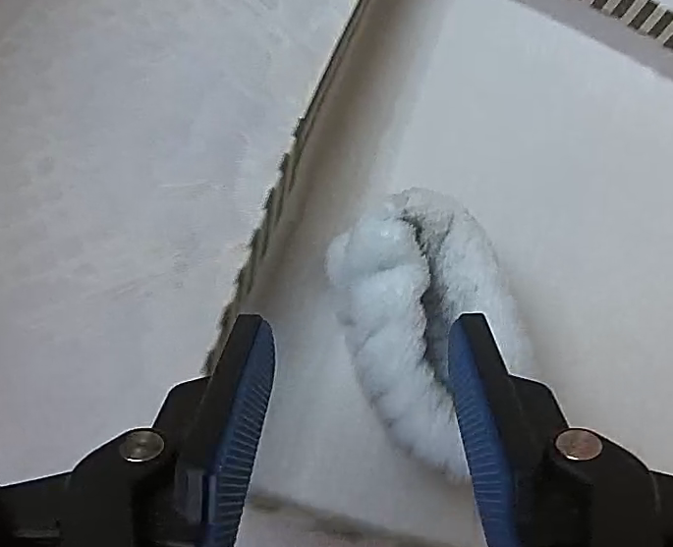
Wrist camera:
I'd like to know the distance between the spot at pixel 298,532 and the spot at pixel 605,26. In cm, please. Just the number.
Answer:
24.0
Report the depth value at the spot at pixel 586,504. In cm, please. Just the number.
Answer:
7.1
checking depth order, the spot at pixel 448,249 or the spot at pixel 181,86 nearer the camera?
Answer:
spot at pixel 448,249
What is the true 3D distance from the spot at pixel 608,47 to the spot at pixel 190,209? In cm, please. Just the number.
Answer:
20.0
